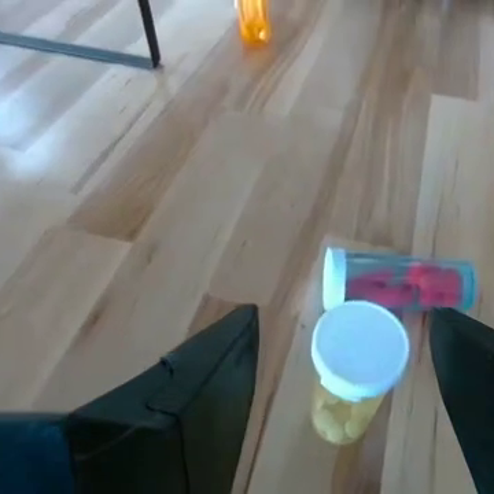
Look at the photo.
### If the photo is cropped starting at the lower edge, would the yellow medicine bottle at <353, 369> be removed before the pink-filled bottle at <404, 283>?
yes

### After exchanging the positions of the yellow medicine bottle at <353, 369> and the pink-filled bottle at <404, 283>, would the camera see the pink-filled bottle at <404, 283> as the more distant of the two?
no

